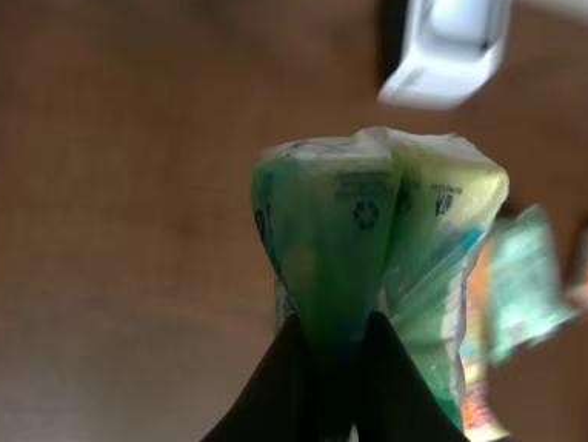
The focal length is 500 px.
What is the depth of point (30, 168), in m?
0.336
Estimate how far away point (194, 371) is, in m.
0.354
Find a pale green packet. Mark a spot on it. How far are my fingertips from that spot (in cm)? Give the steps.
Where the fingertips would meet: at (323, 342), depth ≈ 9.5 cm
Pale green packet: at (528, 313), depth ≈ 43.1 cm
Ahead = object depth - fingertip depth = 43.1 - 9.5 = 33.6 cm
Right of the fingertips ≈ 17.4 cm
Down from the fingertips ≈ 9.4 cm
Total distance = √(ahead² + right² + down²) = √(33.6² + 17.4² + 9.4²) = 39.0 cm
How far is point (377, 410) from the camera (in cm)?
6.4
